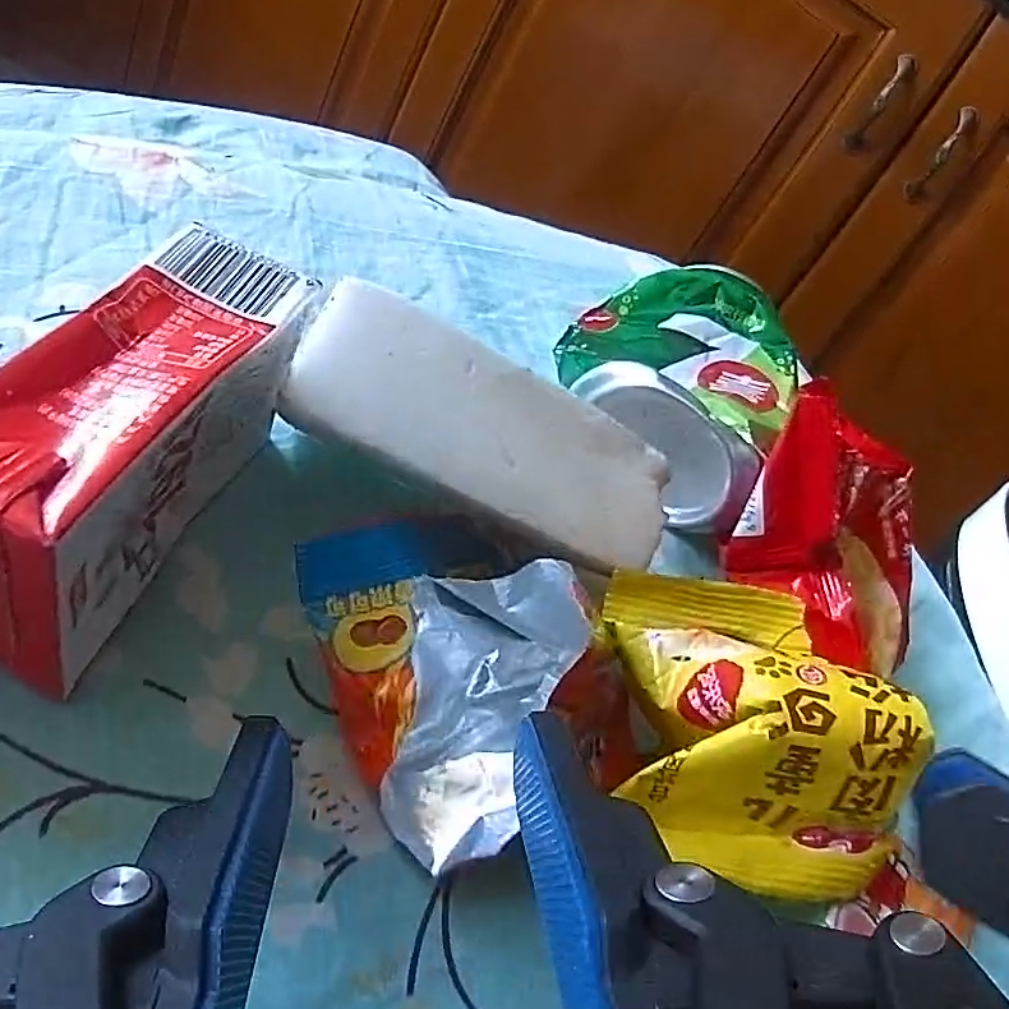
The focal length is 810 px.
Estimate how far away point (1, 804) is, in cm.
11.9
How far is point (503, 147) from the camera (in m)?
0.718
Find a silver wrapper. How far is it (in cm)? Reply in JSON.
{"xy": [496, 644], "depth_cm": 13.8}
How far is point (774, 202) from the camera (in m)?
0.609
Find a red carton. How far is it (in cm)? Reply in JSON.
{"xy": [56, 483], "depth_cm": 10.8}
